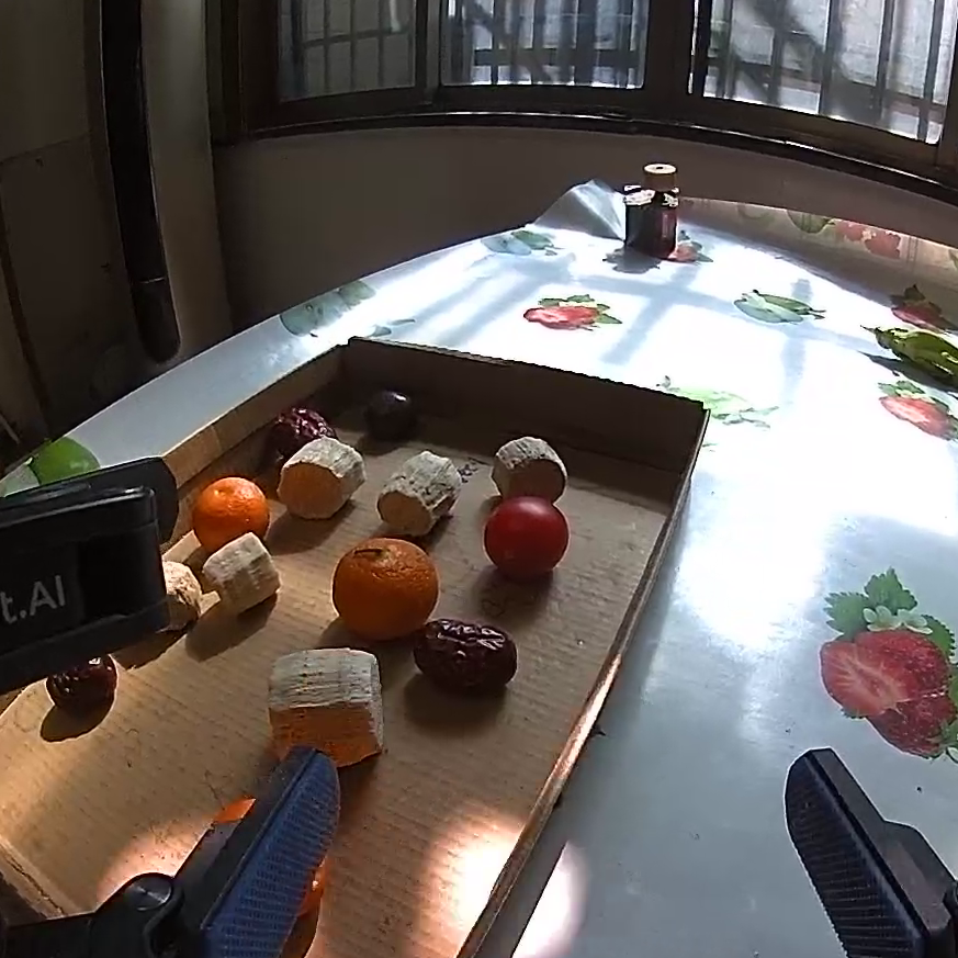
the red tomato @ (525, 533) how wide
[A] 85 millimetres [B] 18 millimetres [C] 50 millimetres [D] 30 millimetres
[D]
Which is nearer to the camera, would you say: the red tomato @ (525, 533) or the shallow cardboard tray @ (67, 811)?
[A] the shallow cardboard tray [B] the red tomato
[A]
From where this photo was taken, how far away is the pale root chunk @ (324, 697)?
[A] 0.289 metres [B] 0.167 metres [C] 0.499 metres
[B]
